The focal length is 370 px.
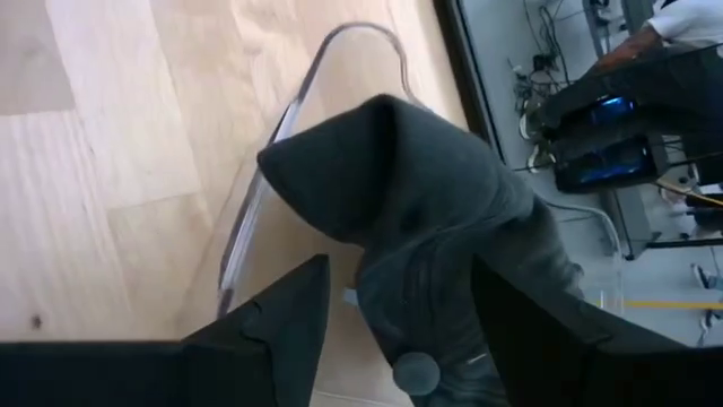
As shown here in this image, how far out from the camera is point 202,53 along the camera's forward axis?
216 millimetres

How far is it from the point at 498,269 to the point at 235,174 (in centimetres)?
17.0

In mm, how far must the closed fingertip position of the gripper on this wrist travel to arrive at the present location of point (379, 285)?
22

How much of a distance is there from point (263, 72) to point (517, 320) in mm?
216

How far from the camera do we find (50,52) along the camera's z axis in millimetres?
173

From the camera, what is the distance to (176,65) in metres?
0.206

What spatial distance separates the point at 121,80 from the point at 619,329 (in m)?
0.229

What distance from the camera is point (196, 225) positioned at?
0.651 feet

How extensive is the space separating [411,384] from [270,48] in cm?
21.7

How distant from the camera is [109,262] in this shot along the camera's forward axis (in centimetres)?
17.3

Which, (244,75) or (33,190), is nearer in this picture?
(33,190)

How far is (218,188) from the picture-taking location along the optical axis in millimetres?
209

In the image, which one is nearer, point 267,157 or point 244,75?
point 267,157

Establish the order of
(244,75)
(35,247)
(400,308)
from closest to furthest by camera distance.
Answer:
1. (400,308)
2. (35,247)
3. (244,75)

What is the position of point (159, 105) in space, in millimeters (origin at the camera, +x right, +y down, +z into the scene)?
(-110, -55, 198)

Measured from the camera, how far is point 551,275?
0.448 feet

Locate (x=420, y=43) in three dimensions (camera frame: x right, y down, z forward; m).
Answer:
(0.053, -0.148, 0.331)

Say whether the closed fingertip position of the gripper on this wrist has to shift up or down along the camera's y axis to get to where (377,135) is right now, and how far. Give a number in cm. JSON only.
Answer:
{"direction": "up", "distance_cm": 4.0}

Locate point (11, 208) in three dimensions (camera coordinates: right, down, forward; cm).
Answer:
(-15.1, 0.1, 15.7)

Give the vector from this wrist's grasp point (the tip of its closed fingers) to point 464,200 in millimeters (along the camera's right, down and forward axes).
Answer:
(22, -20, 6)

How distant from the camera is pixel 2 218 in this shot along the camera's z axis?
0.155 meters

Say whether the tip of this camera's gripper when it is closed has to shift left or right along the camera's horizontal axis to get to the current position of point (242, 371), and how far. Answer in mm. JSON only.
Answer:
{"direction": "left", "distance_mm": 27}

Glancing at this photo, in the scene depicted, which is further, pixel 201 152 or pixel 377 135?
pixel 201 152

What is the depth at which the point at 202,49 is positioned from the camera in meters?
0.216

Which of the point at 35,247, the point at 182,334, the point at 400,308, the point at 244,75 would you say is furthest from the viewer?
the point at 244,75

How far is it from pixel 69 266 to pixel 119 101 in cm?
8.5

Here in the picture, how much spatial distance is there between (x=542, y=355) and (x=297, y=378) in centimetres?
4.8
